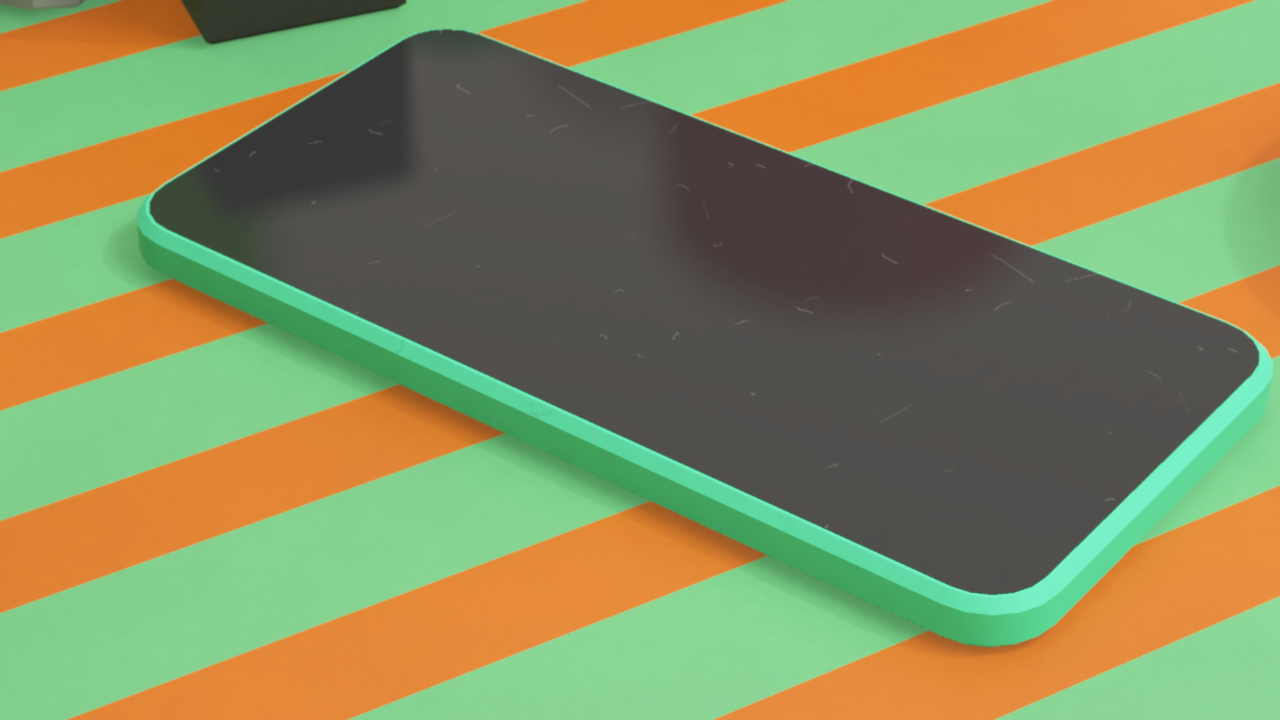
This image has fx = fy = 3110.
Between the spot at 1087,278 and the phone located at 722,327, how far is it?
5.3 cm
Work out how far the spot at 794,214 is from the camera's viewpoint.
45.2 cm
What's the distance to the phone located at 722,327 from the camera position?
42.9 cm
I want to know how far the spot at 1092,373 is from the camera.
42.0 cm
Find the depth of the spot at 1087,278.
43.8 cm
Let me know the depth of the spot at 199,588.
39.6 cm
